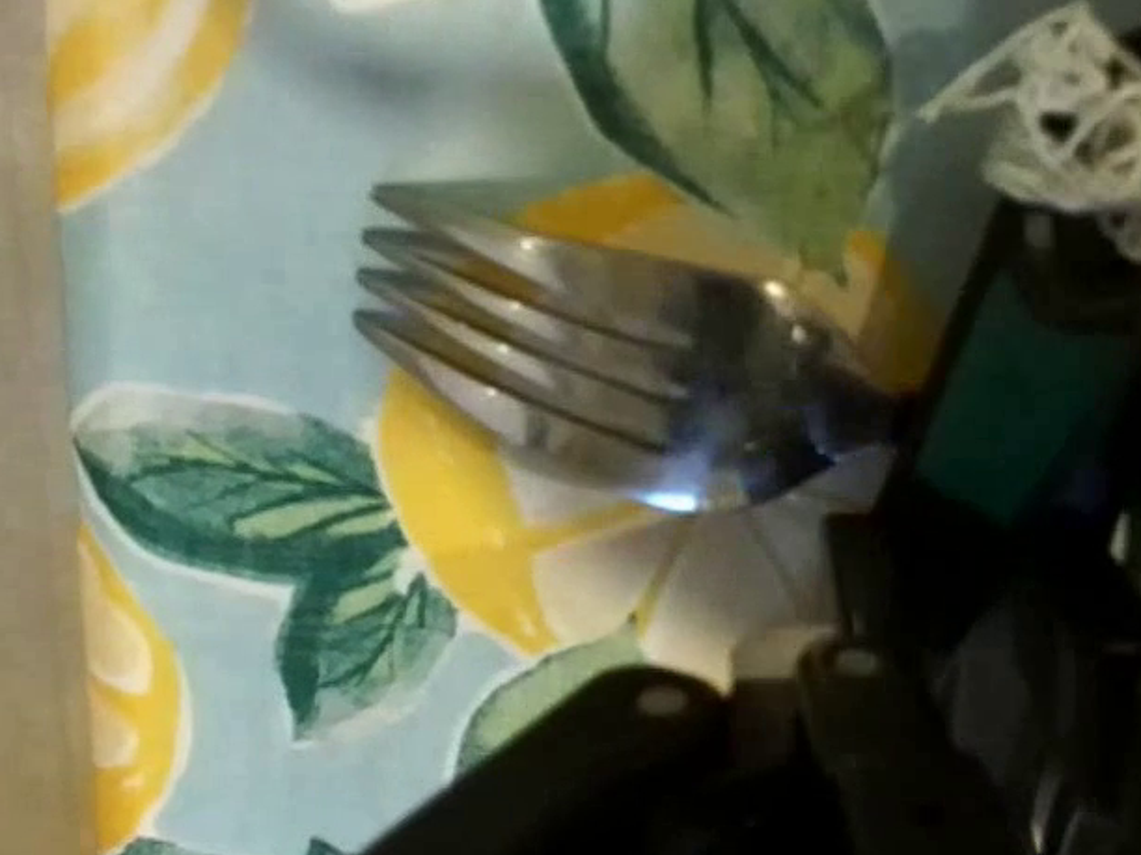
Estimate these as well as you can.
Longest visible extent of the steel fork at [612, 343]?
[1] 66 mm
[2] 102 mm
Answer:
[1] 66 mm
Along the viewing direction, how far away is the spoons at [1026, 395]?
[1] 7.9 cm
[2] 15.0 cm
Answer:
[2] 15.0 cm
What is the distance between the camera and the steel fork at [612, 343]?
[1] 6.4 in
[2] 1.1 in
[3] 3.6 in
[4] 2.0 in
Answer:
[1] 6.4 in
